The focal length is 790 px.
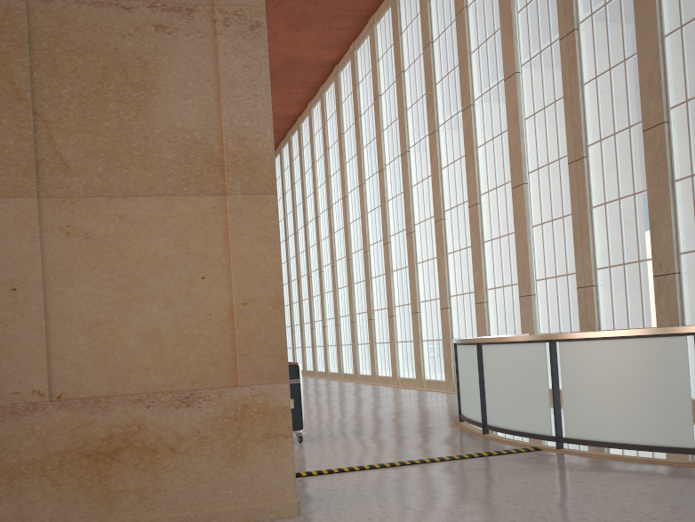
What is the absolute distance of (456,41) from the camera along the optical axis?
29906mm

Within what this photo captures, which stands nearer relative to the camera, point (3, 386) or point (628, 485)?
point (3, 386)

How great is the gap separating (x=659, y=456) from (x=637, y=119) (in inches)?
326

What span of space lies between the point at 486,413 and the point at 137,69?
875 cm

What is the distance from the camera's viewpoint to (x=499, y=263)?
26.9m

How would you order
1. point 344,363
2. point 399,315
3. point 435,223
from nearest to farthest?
1. point 435,223
2. point 399,315
3. point 344,363

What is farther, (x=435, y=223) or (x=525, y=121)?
(x=435, y=223)

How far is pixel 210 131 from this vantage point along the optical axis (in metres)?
8.62

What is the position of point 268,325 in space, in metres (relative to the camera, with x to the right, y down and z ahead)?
(-0.85, 0.71, 8.51)

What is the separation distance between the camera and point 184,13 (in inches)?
342

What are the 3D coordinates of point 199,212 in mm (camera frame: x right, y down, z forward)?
(-1584, -518, 8486)

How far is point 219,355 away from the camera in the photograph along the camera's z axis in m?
8.36

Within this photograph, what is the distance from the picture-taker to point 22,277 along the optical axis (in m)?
7.89

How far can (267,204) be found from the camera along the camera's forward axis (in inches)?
341

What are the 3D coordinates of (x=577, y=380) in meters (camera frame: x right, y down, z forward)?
(3.36, 1.74, 11.43)

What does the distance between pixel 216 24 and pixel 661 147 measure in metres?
13.2

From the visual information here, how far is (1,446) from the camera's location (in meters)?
7.64

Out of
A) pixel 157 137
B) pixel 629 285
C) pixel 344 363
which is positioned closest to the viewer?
pixel 157 137

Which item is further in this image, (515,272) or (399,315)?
(399,315)

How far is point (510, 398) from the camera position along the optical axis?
42.6 ft

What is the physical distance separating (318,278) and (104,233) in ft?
142

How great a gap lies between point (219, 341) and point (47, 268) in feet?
6.22

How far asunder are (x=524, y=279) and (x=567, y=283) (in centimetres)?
228
